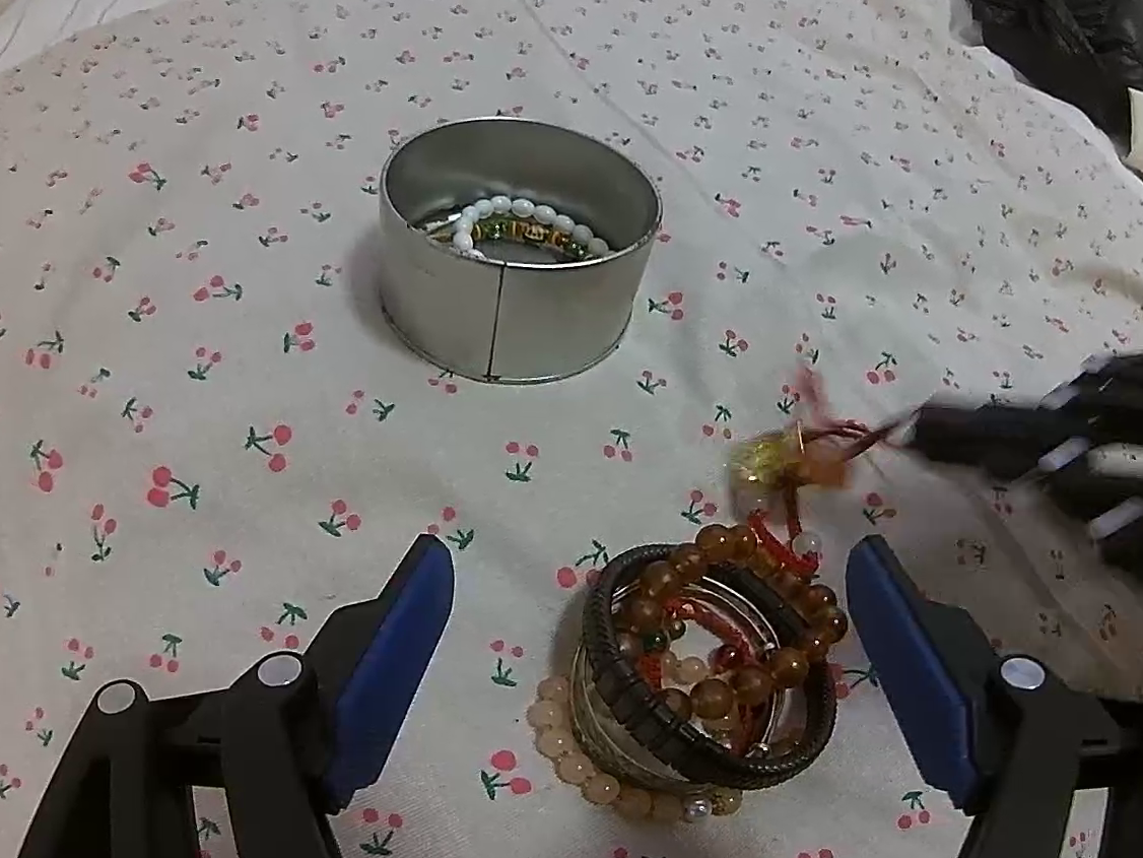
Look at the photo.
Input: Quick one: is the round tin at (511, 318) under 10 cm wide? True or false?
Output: True.
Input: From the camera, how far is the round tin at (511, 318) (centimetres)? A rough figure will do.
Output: About 19 cm.
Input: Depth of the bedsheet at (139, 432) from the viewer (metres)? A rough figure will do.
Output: About 0.15 m.
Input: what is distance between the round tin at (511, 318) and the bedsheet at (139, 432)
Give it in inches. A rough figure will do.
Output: About 5 in.
